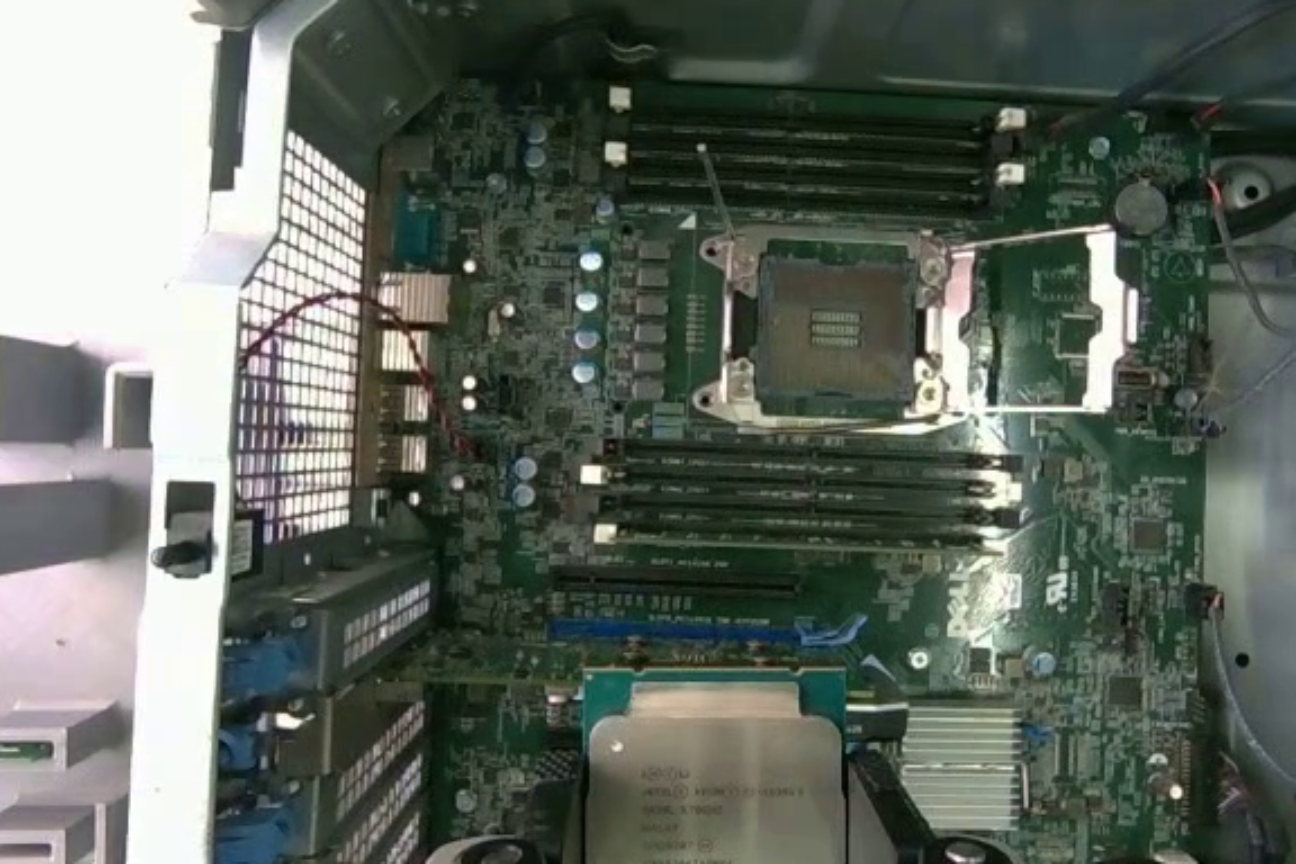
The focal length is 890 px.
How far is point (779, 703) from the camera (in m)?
0.147
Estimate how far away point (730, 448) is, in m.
0.329
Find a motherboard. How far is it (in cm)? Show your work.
Location: (824, 379)
Edge pixels: (389, 478), (1201, 487)
Size in pixels = √((1201 - 389)² + (487 - 478)²) = 812 px
Real size ≈ 30.2 cm
Distance from the camera = focal length · real size / size in pixels = 890 · 30.2 / 812 = 33.1 cm
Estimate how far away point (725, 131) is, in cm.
33.3
